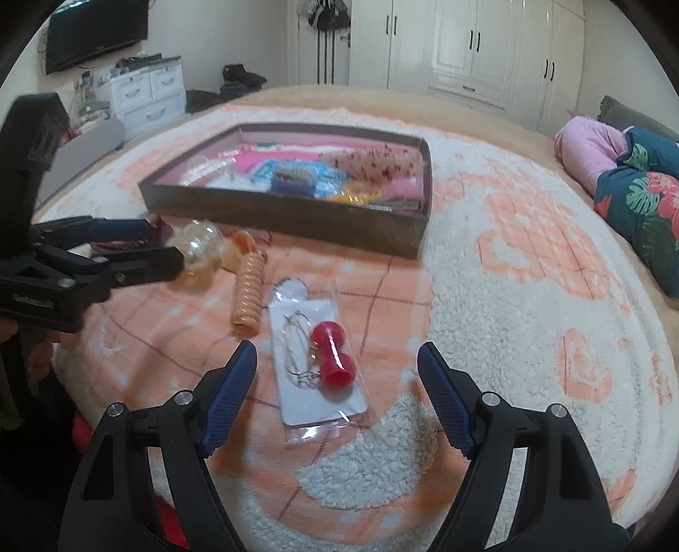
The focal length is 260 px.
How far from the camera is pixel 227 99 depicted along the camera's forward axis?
1.418 m

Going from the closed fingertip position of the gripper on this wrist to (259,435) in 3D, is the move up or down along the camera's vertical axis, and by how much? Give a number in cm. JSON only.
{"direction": "down", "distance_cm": 3.6}

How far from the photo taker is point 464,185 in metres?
0.288

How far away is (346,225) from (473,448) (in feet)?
0.539

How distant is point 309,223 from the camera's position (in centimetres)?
19.8

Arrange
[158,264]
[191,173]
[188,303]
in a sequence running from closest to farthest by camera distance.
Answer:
[158,264] < [188,303] < [191,173]

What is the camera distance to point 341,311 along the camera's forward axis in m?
0.155

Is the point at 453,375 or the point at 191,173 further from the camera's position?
the point at 191,173

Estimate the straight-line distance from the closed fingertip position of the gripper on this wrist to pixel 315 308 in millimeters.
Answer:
29

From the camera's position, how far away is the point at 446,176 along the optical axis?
30.2 centimetres

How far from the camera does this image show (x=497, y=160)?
402mm

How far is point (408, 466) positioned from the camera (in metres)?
0.092

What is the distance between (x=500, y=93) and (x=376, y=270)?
2.745 metres

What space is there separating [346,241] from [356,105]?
704 millimetres

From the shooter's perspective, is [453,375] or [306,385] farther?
[306,385]

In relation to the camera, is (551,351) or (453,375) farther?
(551,351)

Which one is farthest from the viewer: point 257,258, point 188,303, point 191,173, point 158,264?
point 191,173

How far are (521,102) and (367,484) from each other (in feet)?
9.593

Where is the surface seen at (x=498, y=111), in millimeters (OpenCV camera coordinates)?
(1558, -1627, 1769)

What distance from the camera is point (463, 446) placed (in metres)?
0.060

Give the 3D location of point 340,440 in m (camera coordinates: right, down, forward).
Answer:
(0.002, 0.073, 0.102)

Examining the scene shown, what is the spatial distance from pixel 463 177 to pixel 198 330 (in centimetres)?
34.8

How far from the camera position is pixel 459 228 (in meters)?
0.221

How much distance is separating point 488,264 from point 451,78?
8.625 ft

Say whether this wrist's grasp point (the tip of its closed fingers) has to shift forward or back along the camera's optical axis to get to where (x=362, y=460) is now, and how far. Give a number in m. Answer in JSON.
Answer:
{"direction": "back", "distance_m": 0.033}

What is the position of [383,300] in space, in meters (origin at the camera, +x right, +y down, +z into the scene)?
(0.029, 0.014, 0.161)

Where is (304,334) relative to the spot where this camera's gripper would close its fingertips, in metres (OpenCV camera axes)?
(-0.018, -0.008, 0.002)
